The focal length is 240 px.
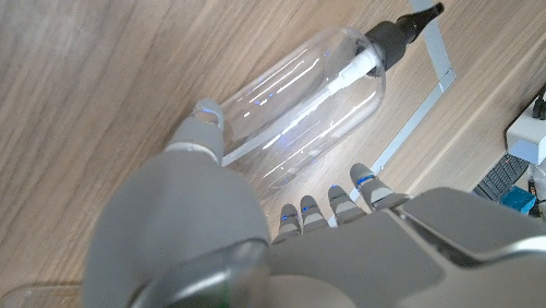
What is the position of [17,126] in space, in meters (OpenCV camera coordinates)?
(-0.152, -0.015, 0.143)

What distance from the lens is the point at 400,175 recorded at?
33.2cm

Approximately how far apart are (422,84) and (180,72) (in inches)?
9.96

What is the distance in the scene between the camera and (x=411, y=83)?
267mm

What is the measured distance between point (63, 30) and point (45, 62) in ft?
0.07

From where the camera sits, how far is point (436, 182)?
1.255ft

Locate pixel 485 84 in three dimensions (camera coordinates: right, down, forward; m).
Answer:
(0.278, -0.082, 0.326)

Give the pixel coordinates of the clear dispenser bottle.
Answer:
(300, 107)

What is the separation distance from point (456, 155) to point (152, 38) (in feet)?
1.38

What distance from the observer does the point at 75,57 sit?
14.2cm

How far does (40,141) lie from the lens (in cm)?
15.0

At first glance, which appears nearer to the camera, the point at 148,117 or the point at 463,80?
the point at 148,117

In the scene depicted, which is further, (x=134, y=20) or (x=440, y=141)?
(x=440, y=141)

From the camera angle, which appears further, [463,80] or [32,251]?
[463,80]

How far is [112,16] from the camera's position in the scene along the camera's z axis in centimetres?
14.2

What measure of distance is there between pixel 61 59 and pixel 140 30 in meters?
0.05

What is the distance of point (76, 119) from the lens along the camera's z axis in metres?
0.15

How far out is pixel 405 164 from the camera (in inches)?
12.88
